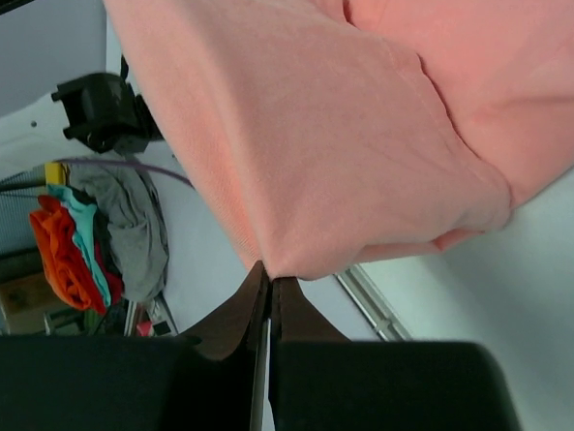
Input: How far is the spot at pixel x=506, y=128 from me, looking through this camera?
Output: approximately 0.228 metres
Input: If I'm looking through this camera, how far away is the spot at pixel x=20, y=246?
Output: approximately 2.834 metres
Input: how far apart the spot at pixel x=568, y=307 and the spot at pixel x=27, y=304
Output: approximately 3.086 metres
